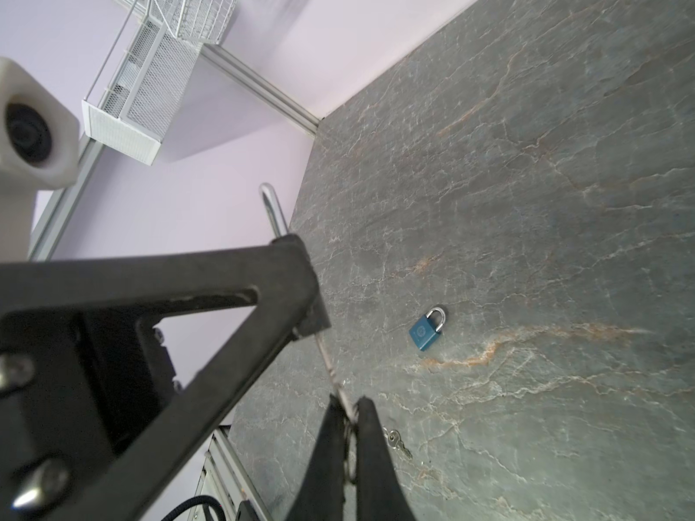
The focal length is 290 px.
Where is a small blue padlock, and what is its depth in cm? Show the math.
Position in the image: (425, 333)
Opposite edges: (414, 342), (445, 312)
Apparent size = √((445 − 414)² + (342 − 312)²) = 43 px
Real size ≈ 4.2 cm
Distance from the camera = focal length × real size / apparent size = 290 × 4.2 / 43 = 28.3 cm
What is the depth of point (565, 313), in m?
0.214
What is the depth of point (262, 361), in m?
0.072
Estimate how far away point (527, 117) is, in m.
0.290
